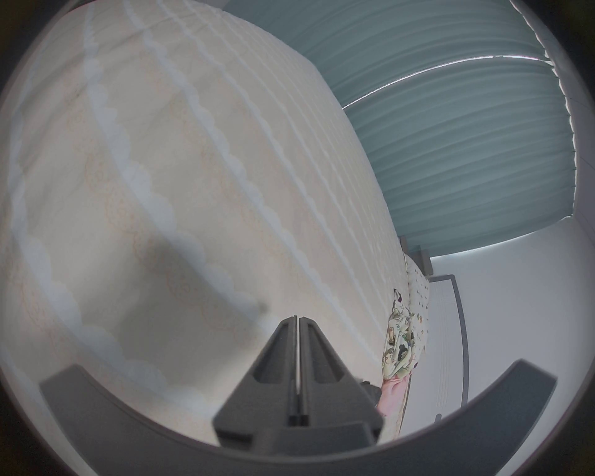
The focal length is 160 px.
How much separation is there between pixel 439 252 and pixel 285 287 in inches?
79.90

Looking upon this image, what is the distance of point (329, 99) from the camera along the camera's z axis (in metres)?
0.59

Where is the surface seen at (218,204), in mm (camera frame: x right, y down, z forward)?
(-58, -25, 112)

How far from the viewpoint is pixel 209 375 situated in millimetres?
76

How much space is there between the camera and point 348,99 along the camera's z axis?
94.7 cm

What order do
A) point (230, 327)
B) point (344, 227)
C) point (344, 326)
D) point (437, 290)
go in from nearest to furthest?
point (230, 327)
point (344, 326)
point (344, 227)
point (437, 290)

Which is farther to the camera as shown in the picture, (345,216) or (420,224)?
(420,224)

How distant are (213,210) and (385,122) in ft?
4.61

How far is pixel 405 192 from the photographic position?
4.011 ft

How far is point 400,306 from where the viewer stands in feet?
1.78

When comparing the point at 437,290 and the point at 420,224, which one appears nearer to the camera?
the point at 437,290

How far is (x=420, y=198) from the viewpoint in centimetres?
118.7

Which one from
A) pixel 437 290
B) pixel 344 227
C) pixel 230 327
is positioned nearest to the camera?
pixel 230 327

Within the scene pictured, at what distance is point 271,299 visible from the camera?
13.1 centimetres

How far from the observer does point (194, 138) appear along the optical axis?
103mm

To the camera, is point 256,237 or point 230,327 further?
point 256,237

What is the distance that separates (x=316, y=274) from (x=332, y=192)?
16.2 cm

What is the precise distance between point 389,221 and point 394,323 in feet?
2.21

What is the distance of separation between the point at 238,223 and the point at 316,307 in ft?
0.41

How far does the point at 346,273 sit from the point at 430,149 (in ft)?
4.50

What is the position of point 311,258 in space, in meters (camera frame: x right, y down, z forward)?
(0.017, 0.024, 0.187)

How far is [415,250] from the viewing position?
1.54m

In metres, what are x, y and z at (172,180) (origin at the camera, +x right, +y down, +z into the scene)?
(-0.082, -0.038, 0.087)
